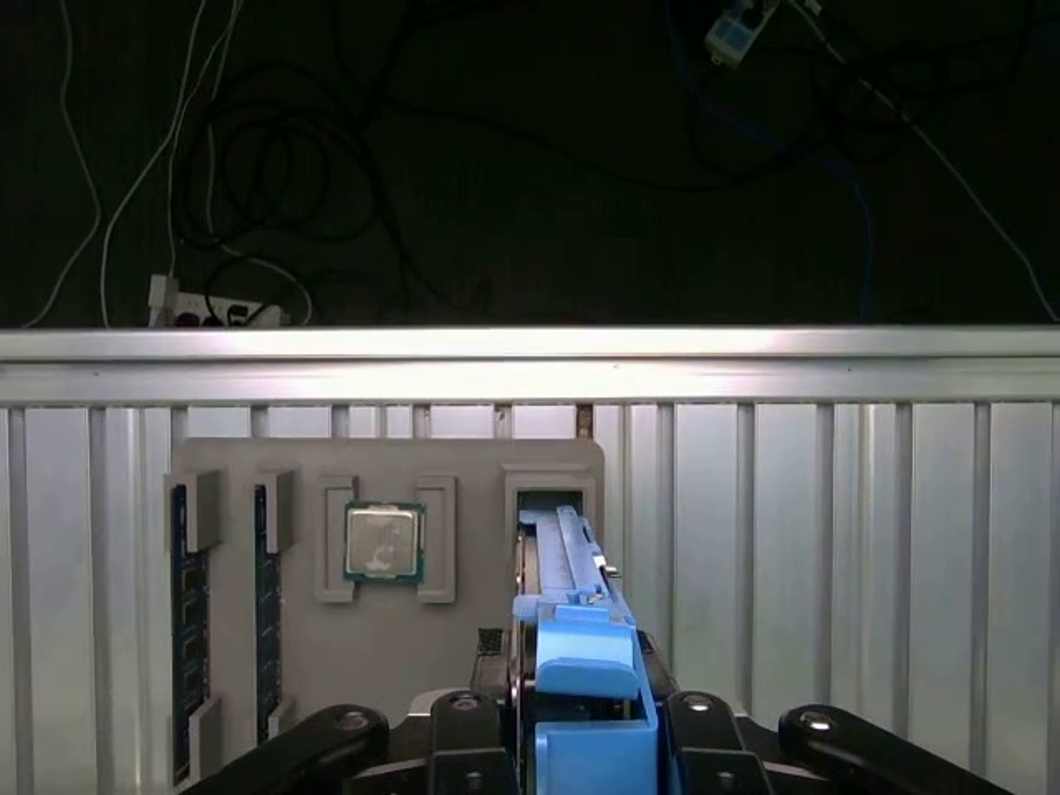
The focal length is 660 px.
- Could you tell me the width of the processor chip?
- 35 millimetres
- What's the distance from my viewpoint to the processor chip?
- 301 millimetres
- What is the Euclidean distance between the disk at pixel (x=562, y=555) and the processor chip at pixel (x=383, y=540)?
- 132 millimetres
